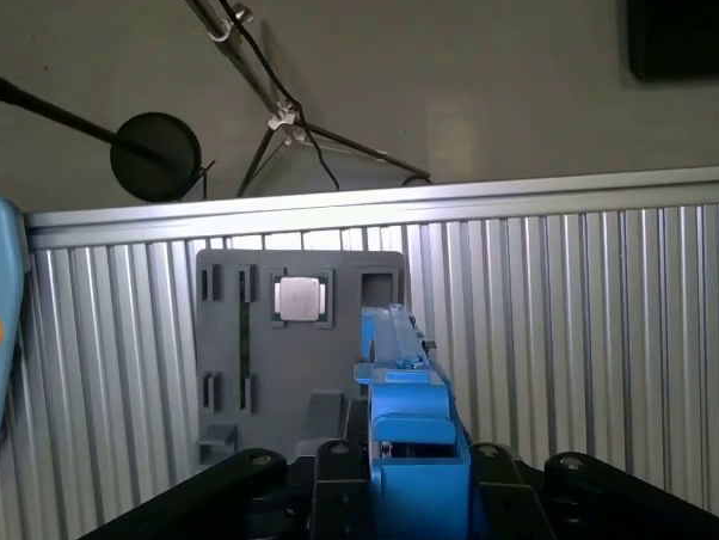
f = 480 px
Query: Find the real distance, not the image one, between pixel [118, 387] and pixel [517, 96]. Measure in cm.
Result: 120 cm
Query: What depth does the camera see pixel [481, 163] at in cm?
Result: 127 cm
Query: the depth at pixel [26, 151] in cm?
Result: 127 cm
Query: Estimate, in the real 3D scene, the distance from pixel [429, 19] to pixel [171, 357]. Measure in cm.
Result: 117 cm
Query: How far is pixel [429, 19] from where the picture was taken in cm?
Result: 127 cm
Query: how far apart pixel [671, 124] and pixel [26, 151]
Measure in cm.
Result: 175 cm
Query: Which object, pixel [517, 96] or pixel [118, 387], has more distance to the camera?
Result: Pixel [517, 96]
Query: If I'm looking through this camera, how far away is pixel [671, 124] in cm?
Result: 127 cm
